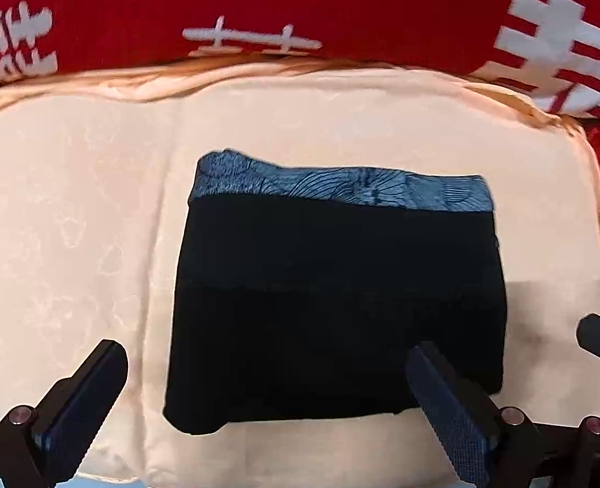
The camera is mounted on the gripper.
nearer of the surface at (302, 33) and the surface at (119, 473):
the surface at (119, 473)
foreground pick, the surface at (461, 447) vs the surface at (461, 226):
the surface at (461, 447)
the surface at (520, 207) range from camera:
35 centimetres
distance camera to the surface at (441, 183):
27 centimetres
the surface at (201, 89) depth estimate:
36 centimetres
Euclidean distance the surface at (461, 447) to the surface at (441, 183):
24 centimetres
